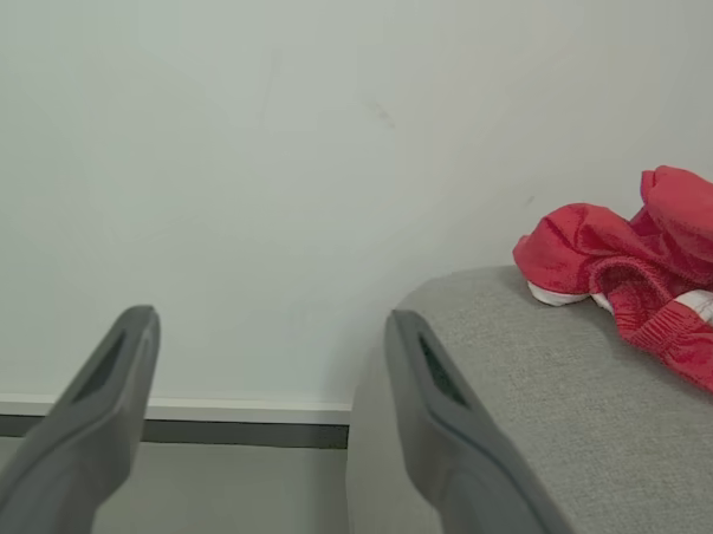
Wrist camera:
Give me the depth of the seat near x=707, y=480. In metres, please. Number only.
0.279
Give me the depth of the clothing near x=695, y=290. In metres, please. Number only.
0.356
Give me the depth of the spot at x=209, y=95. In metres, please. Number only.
0.542
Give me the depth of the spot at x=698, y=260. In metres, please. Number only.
0.356
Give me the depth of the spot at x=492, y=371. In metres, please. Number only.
0.373
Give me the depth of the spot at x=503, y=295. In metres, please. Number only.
0.444
